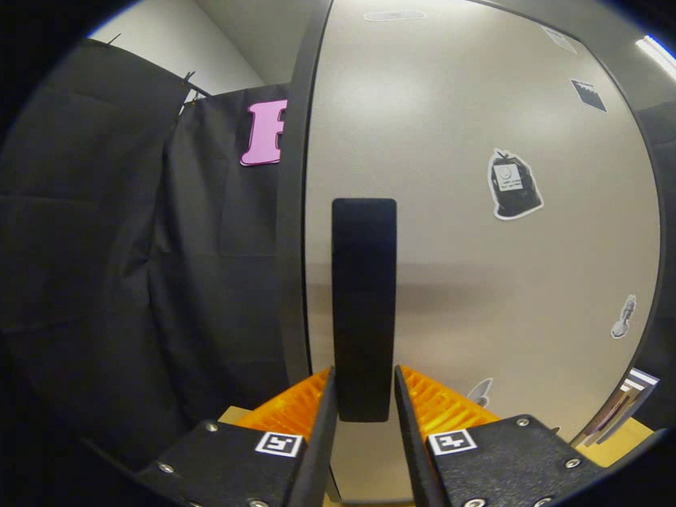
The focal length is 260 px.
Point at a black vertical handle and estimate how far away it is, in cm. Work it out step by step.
Pixel: (362, 214)
Edge pixels: (333, 310), (394, 310)
Size in pixels = 394 − 333 = 61 px
Actual size ≈ 2.6 cm
Distance = focal length × actual size ÷ size in pixels = 260 × 2.6 ÷ 61 = 11.1 cm
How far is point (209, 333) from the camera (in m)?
0.625
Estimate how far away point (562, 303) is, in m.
0.135
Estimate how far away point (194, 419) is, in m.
0.569
